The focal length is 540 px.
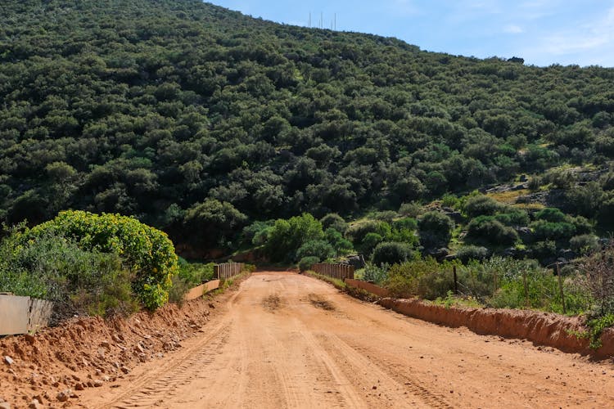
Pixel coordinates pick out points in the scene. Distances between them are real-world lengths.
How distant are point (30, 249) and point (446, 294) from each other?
43.3 feet

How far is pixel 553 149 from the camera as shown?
70188mm

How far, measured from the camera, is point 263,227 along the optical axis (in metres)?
65.8

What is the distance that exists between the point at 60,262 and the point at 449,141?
75.0 metres

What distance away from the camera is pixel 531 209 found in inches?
2120

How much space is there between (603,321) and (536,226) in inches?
1637

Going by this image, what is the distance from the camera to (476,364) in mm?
9195

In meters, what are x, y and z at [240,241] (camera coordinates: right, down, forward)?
(-8.29, 4.63, 67.25)

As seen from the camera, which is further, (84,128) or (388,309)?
(84,128)

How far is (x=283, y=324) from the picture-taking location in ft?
54.4

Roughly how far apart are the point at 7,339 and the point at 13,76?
280 ft

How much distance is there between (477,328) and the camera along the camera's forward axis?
44.9 feet

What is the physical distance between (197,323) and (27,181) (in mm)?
55629

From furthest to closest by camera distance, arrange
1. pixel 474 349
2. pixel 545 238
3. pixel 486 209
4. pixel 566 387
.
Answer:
pixel 486 209, pixel 545 238, pixel 474 349, pixel 566 387

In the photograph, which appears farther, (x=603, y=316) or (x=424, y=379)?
(x=603, y=316)

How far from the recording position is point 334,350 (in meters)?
11.1

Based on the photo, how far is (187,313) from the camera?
1596 cm

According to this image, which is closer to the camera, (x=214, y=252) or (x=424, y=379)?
(x=424, y=379)

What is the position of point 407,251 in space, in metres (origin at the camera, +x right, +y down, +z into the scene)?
(7.30, 3.42, 39.38)

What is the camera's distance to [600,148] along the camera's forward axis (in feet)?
210

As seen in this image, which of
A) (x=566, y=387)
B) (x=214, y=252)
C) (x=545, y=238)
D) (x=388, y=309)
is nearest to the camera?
(x=566, y=387)

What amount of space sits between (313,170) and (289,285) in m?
40.4

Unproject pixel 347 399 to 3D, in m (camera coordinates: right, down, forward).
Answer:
(0.52, 2.53, 7.00)
